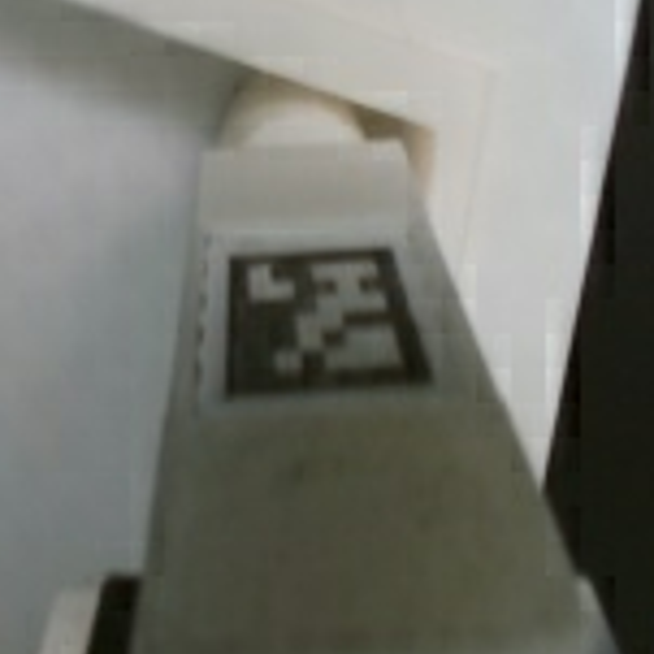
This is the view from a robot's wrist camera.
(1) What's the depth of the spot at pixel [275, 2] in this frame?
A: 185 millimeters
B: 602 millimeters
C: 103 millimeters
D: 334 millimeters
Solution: C: 103 millimeters
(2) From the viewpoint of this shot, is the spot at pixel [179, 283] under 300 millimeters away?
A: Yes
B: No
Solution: A: Yes
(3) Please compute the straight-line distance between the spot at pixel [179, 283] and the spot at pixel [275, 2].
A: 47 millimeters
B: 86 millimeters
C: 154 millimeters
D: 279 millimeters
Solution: A: 47 millimeters
